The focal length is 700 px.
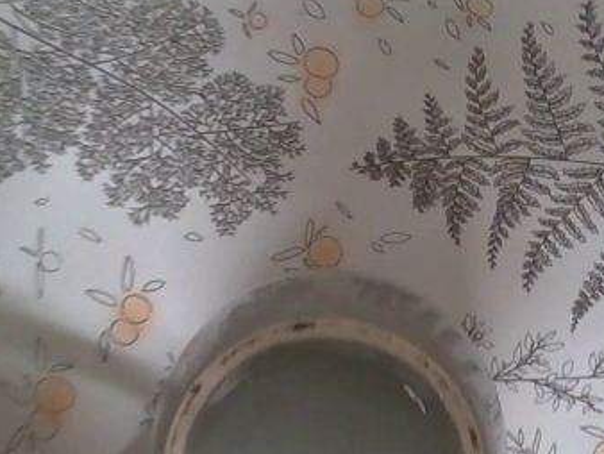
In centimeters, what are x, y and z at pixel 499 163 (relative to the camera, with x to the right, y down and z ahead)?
(6.1, -1.9, 21.7)

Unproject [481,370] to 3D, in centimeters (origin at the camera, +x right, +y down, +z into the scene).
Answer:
(5.4, 4.4, 20.8)

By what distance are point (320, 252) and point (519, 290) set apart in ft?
0.202

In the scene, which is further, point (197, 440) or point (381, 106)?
point (381, 106)

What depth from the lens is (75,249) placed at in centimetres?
22.2

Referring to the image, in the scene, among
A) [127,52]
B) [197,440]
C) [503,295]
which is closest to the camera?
[197,440]

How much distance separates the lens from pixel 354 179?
0.219 m

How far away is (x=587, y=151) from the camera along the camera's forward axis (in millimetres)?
216

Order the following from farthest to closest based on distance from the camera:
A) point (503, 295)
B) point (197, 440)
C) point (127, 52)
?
point (127, 52) > point (503, 295) > point (197, 440)

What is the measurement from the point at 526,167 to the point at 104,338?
5.55 inches

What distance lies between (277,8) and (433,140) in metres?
0.065

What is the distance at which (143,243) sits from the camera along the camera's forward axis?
220mm

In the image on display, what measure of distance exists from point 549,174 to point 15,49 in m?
0.175

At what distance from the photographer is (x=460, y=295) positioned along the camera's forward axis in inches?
8.32

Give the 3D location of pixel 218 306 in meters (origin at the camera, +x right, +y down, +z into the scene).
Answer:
(-0.026, 0.025, 0.216)

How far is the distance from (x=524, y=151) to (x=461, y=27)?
0.044 m

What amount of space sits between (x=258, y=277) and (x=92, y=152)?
67mm

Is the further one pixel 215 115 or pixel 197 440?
pixel 215 115

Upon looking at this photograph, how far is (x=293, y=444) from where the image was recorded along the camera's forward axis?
0.109 m

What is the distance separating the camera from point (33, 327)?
8.60 inches

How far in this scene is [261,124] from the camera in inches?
8.82

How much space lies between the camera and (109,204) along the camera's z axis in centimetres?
22.3
